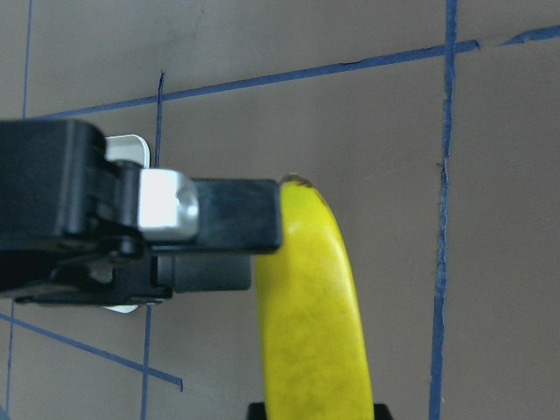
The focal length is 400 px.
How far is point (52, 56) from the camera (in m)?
0.756
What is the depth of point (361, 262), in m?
0.419
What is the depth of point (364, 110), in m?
0.424
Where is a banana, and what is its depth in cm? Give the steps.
Location: (316, 371)
Edge pixels: (258, 304), (355, 295)
Size in the image = sqrt((355 - 258)^2 + (304 - 295)^2) = 97 px
True size: about 3.2 cm
Distance from the camera = focal length * true size / size in the image = 400 * 3.2 / 97 = 13.2 cm
